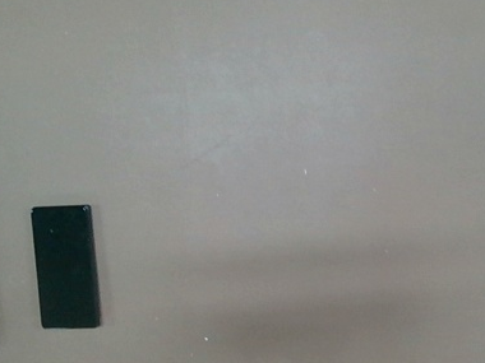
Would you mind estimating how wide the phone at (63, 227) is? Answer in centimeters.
~7.5 centimeters
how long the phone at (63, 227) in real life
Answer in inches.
~6.1 inches
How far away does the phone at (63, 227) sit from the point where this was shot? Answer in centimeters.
~61.3 centimeters
